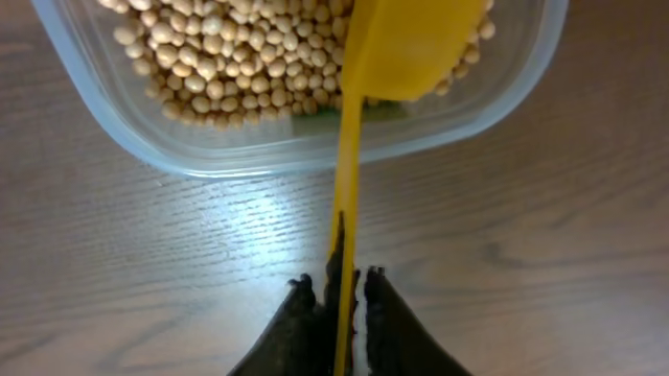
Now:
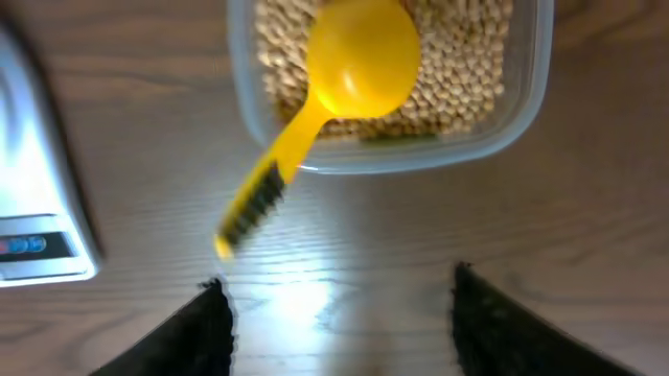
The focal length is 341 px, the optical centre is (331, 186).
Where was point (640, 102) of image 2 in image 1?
[656, 31]
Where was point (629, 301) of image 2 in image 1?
[608, 256]
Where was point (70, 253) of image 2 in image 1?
out of view
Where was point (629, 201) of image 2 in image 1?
[624, 154]
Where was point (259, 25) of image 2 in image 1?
out of view
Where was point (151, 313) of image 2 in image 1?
[68, 334]
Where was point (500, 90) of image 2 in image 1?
[489, 31]
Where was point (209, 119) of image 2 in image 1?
[77, 92]
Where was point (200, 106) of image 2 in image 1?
[57, 73]
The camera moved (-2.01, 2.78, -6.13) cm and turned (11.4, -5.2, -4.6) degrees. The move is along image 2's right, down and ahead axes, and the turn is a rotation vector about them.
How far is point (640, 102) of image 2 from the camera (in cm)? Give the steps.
In image 1: (656, 31)
Lens distortion: small
Without the rotation = (656, 31) rotated by (-11.4, 5.2, 4.6) degrees = (706, 124)
Disparity in x = 706 − 640 = 66 px
Pixels from centre = 706 − 331 = 375 px
Depth = (focal length × move right − pixels from centre × move ahead) ÷ disparity = (341 × (-2.01) − 375 × (-6.13)) ÷ 66 = (-685.41 − (-2298.75)) ÷ 66 = 1613.34 ÷ 66 = 24.4 cm
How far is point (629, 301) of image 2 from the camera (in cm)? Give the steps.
In image 1: (608, 256)
Lens distortion: small
Without the rotation = (608, 256) rotated by (-11.4, 5.2, 4.6) degrees = (677, 369)
Disparity in y = 369 − 301 = 68 px
Pixels from centre = 369 − 186 = 183 px
Depth = (focal length × move down − pixels from centre × move ahead) ÷ disparity = (341 × 2.78 − 183 × (-6.13)) ÷ 68 = (947.98 − (-1121.79)) ÷ 68 = 2069.77 ÷ 68 = 30.4 cm
